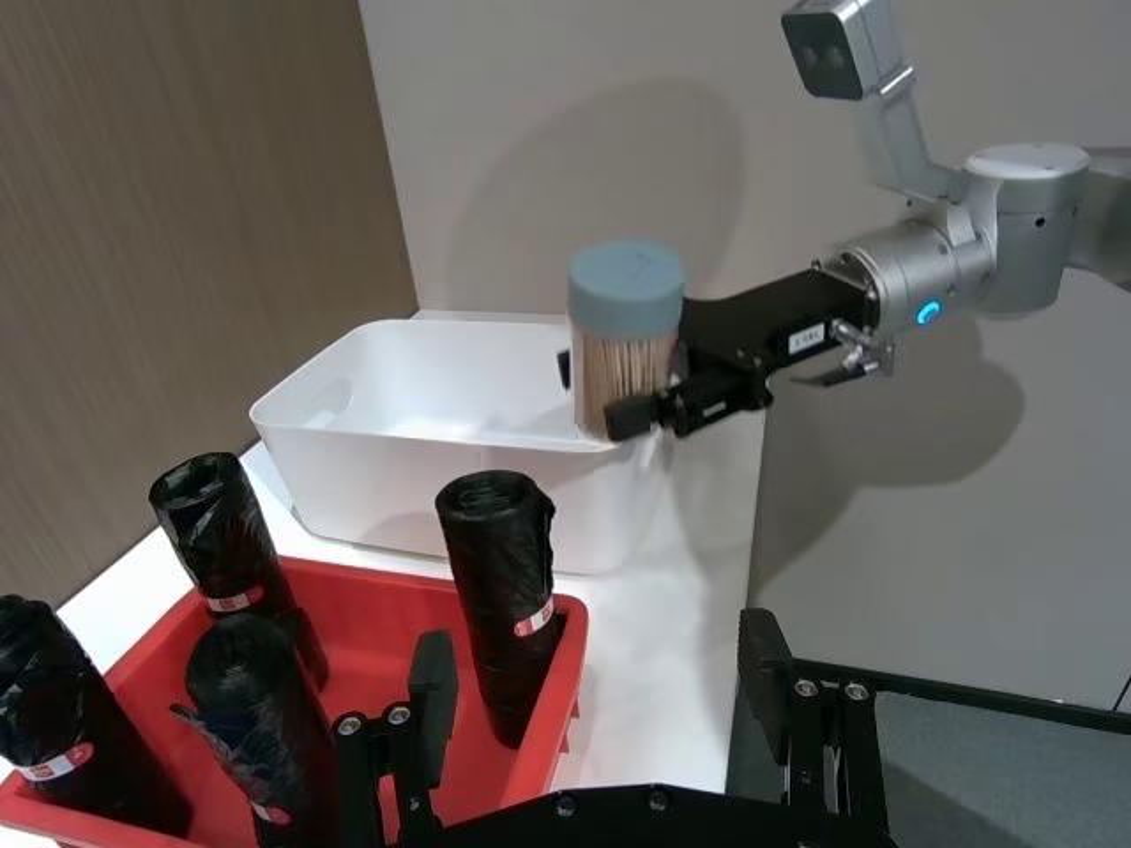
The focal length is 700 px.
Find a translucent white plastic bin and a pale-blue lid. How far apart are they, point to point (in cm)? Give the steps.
Translucent white plastic bin: pixel (407, 407), depth ≈ 69.8 cm
Pale-blue lid: pixel (626, 283), depth ≈ 29.3 cm
Difference in the image plane ≈ 19.2 cm
Depth difference = 69.8 - 29.3 = 40.5 cm
Distance = sqrt(difference in the image plane^2 + depth difference^2) = sqrt(19.2^2 + 40.5^2) = 44.8 cm
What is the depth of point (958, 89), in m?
0.698
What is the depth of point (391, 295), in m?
0.939
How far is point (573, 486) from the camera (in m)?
0.458
